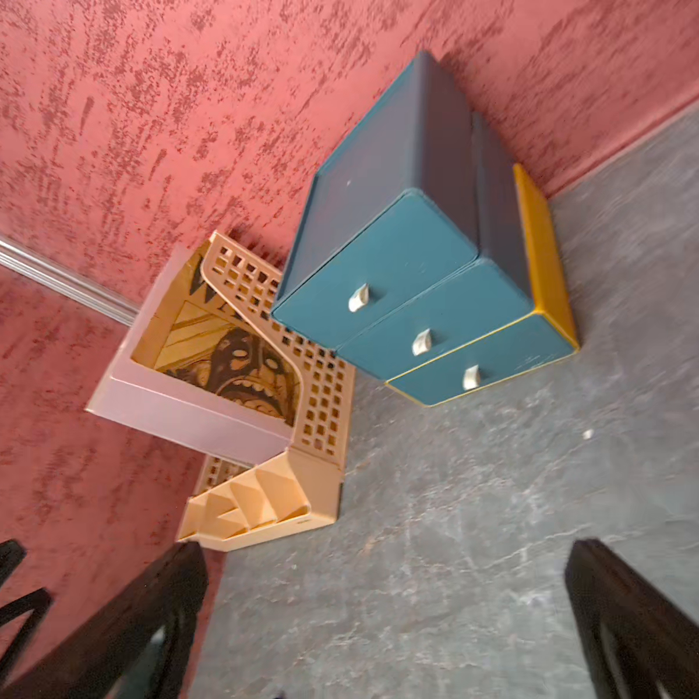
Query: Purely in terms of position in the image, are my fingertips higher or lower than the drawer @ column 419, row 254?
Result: lower
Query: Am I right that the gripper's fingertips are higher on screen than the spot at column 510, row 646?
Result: yes
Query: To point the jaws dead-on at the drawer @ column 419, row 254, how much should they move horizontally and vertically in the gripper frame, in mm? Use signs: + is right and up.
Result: [28, 13]
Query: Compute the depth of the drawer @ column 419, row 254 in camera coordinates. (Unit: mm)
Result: 286
